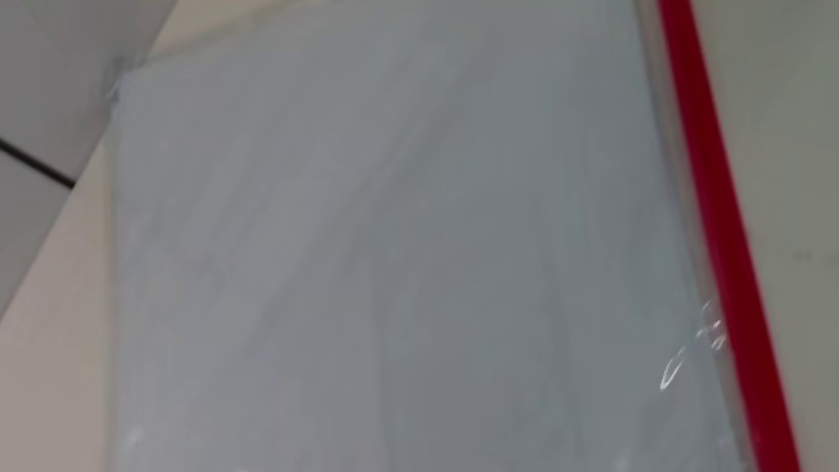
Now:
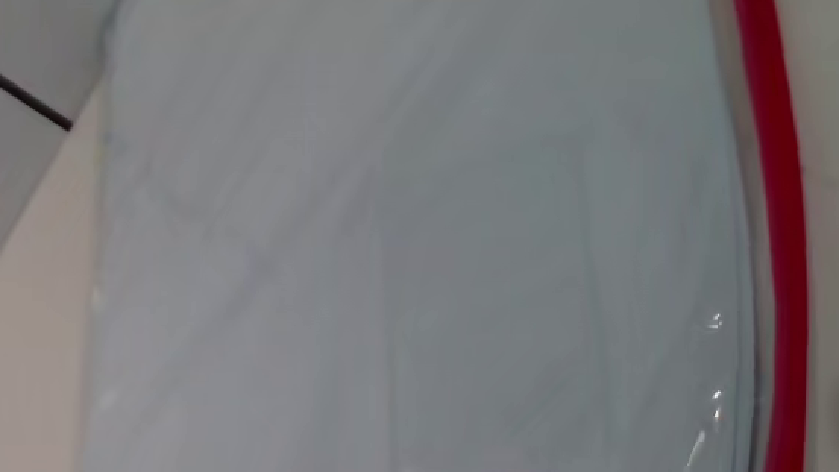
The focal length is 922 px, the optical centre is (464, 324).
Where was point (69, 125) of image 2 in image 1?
[72, 183]
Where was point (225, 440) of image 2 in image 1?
[226, 471]
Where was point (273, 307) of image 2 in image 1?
[265, 350]
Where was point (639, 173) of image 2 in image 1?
[579, 232]
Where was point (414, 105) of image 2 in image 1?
[385, 168]
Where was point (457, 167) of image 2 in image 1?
[423, 225]
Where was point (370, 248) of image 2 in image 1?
[349, 297]
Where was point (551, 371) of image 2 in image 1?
[507, 406]
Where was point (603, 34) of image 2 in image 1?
[547, 107]
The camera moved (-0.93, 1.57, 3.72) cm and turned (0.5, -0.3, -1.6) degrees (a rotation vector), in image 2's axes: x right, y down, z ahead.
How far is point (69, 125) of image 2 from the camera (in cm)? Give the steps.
In image 1: (72, 183)
Lens distortion: small
Corrected for the turn = (72, 183) rotated by (-0.5, 0.3, 1.6) degrees = (82, 181)
Shift in y = 181 - 125 = 56 px
Pixels from centre = 181 - 324 = -143 px
Depth = (focal length * move down - pixels from centre * move ahead) / shift = (922 * 1.57 - (-143) * 3.72) / 56 = (1447.54 - (-531.96)) / 56 = 1979.5 / 56 = 35.3 cm
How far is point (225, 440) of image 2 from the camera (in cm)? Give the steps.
In image 1: (226, 471)
Lens distortion: small
Corrected for the turn = (226, 471) rotated by (-0.5, 0.3, 1.6) degrees = (227, 472)
Shift in y = 472 - 440 = 32 px
Pixels from centre = 472 - 324 = 148 px
Depth = (focal length * move down - pixels from centre * move ahead) / shift = (922 * 1.57 - 148 * 3.72) / 32 = (1447.54 - 550.56) / 32 = 896.98 / 32 = 28.0 cm
